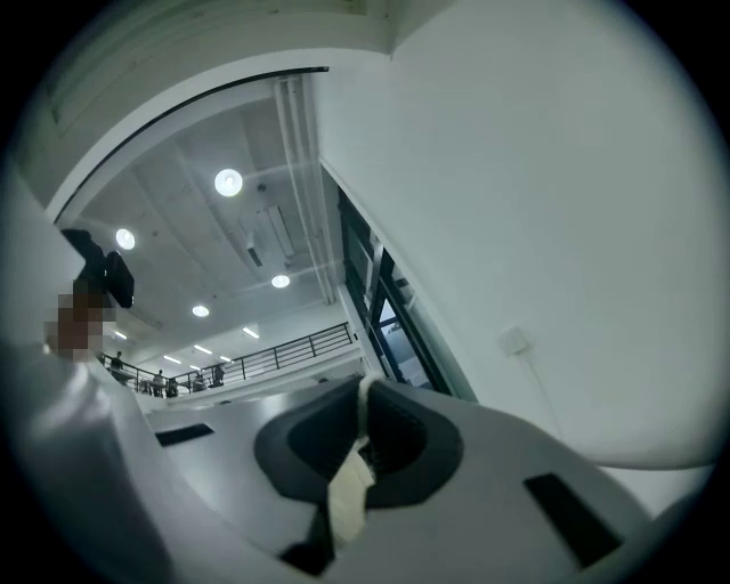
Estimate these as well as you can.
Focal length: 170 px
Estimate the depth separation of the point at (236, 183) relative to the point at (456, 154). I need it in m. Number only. 1.99
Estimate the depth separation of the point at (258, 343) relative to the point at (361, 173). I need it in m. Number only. 4.31
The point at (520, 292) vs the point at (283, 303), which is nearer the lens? point at (520, 292)
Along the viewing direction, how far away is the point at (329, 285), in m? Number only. 5.63
